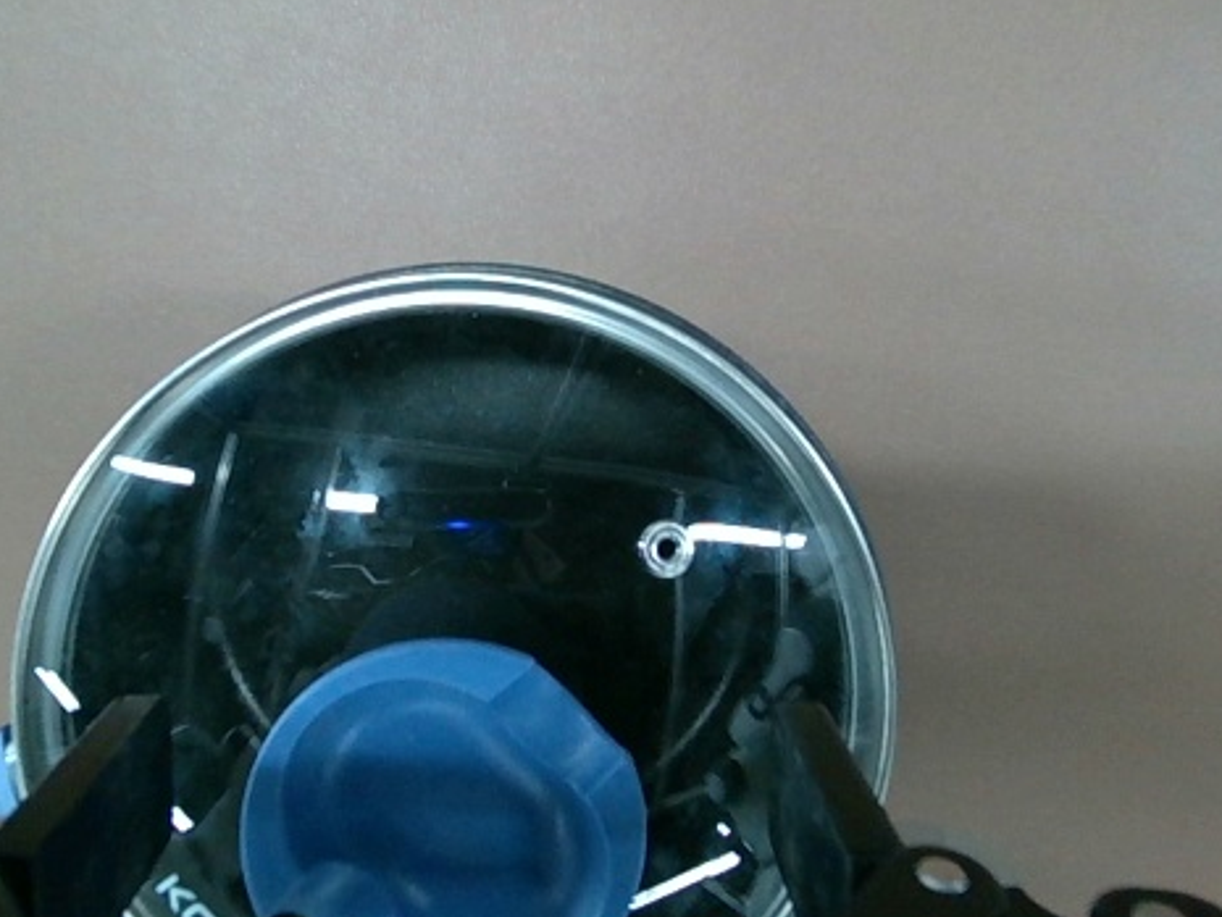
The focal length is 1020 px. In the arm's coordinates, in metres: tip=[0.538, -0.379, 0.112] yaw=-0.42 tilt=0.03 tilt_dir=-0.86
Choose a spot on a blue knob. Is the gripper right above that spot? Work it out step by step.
Blue knob: pixel (440, 805)
Where the gripper would land: (475, 722)
Offset right in the image ≈ -0.006 m
Offset up in the image ≈ -0.009 m
Image right, in the arm's axes = (cos(yaw), sin(yaw)) = (cos(-0.42), sin(-0.42)) = (0.913, -0.408)
Image up, in the arm's axes = (-sin(yaw), cos(yaw)) = (0.408, 0.913)
Move = offset right * image right + offset up * image up = -0.006 * (0.913, -0.408) + (-0.009) * (0.408, 0.913) = (-0.009, -0.006) m
Target = tip + move = (0.538, -0.379) + (-0.009, -0.006) = (0.529, -0.385) m
Distance to move = sqrt((-0.009)^2 + (-0.006)^2) = 0.011 m
Lined up (within 0.02 m)? 0.011 < 0.02, so yes
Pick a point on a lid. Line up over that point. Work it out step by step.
Lid: pixel (492, 455)
Where the gripper would land: (475, 722)
Offset right in the image ≈ 0.003 m
Offset up in the image ≈ 0.033 m
Image right, in the arm's axes = (cos(yaw), sin(yaw)) = (cos(-0.42), sin(-0.42)) = (0.913, -0.408)
Image up, in the arm's axes = (-sin(yaw), cos(yaw)) = (0.408, 0.913)
Move = offset right * image right + offset up * image up = 0.003 * (0.913, -0.408) + 0.033 * (0.408, 0.913) = (0.016, 0.029) m
Target = tip + move = (0.538, -0.379) + (0.016, 0.029) = (0.554, -0.350) m
Distance to move = sqrt(0.016^2 + 0.029^2) = 0.033 m
Lined up already (within 0.02 m)? 0.033 >= 0.02, so no
